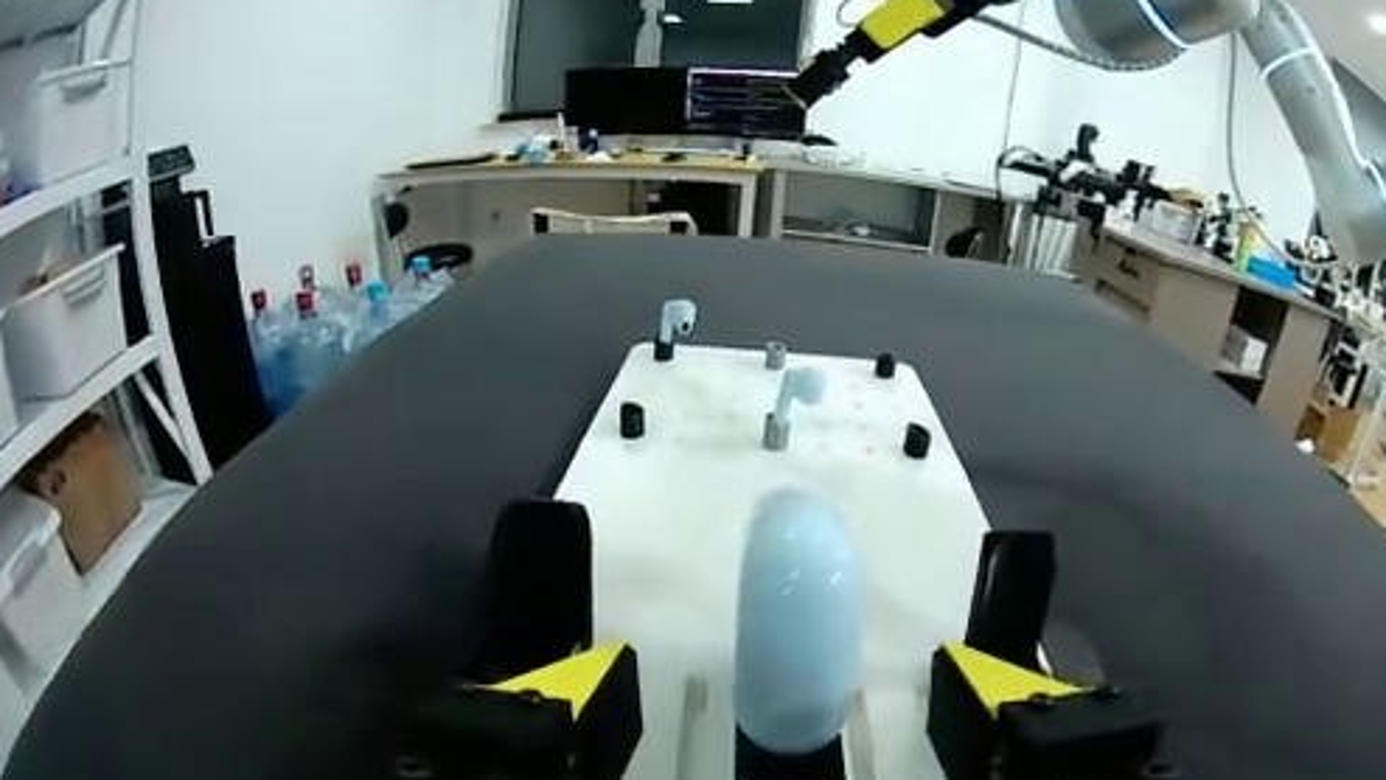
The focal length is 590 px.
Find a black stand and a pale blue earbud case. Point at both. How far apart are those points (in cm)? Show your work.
Black stand: at (792, 770), depth ≈ 9.6 cm
Pale blue earbud case: at (798, 599), depth ≈ 9.7 cm
Offset across the image ≈ 3.4 cm
Depth offset = 9.7 - 9.6 = 0.1 cm
Straight-line distance = √(offset across the image² + depth offset²) = √(3.4² + 0.1²) = 3.4 cm
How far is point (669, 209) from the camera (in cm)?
215.6
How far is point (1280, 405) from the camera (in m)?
1.661
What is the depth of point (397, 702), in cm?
12.1
